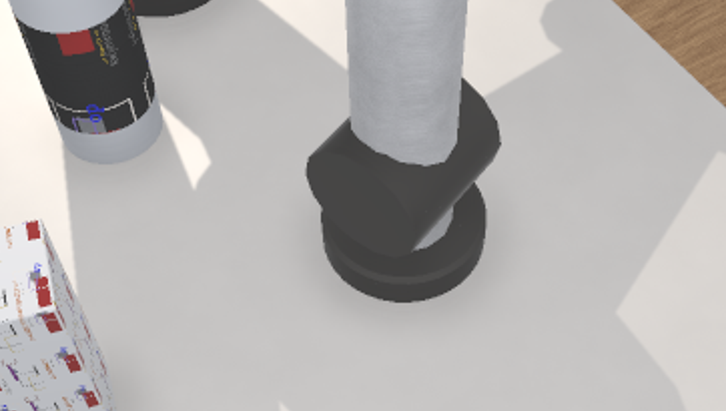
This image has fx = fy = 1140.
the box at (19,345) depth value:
27.4 inches
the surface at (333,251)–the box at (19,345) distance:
10.8 inches
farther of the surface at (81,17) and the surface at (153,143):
the surface at (153,143)
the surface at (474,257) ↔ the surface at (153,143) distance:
12.0 inches
